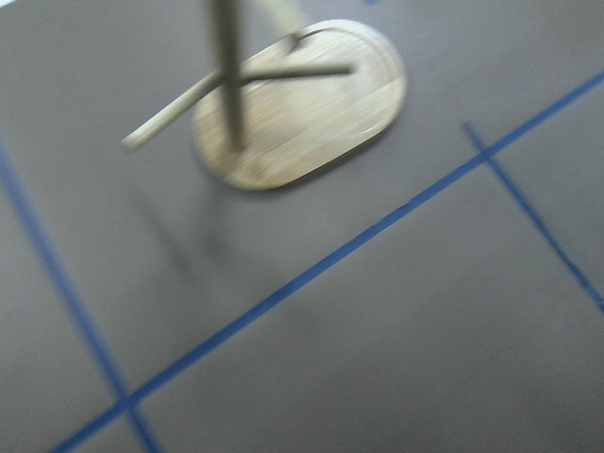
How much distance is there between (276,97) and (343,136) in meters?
0.07

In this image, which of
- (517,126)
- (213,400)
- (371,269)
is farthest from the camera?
(517,126)

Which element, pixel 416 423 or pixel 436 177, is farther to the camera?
pixel 436 177

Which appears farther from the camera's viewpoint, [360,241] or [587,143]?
[587,143]

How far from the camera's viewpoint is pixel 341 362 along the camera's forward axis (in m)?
0.39

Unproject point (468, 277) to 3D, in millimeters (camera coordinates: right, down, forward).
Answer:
(156, 46, 413)

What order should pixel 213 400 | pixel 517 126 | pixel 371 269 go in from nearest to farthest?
pixel 213 400
pixel 371 269
pixel 517 126

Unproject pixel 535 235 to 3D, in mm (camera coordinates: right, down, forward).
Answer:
(226, 6, 426)

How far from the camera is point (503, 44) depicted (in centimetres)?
46.3

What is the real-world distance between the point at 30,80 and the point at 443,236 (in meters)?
0.42

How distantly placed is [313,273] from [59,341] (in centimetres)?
22.5

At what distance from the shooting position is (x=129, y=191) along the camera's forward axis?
40.1 centimetres

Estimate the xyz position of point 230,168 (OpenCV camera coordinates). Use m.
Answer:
(-0.067, -0.057, 0.411)

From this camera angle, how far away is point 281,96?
1.398ft

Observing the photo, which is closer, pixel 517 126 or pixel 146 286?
pixel 146 286

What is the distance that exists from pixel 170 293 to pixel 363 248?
0.18 metres

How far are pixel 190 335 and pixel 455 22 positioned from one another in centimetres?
41.2

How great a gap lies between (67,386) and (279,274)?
20.1 centimetres

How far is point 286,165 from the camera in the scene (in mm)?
415

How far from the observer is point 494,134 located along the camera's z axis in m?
0.44

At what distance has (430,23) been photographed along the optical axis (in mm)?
456

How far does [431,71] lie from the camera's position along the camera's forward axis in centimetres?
44.7

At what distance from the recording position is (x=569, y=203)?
43.5 cm
